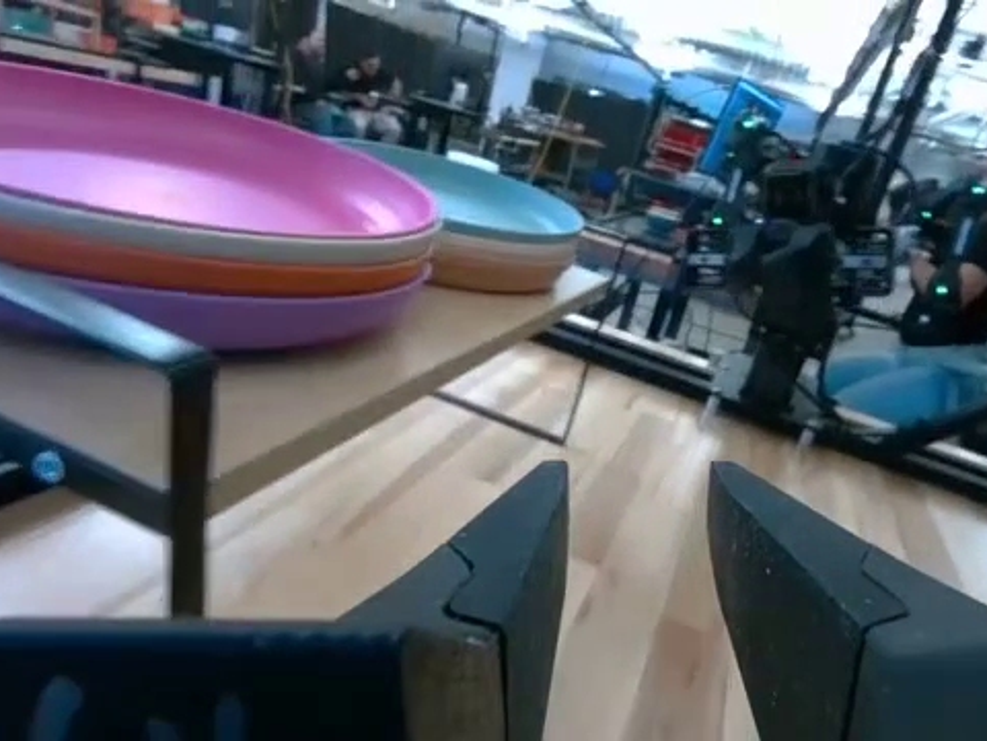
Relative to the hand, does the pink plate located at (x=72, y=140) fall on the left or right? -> left
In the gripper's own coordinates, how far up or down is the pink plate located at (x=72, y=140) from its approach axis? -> up by 2.1 inches
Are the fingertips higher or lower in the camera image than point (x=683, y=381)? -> lower
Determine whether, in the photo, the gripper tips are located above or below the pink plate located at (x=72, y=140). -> below
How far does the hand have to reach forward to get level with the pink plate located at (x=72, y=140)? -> 7.6 inches
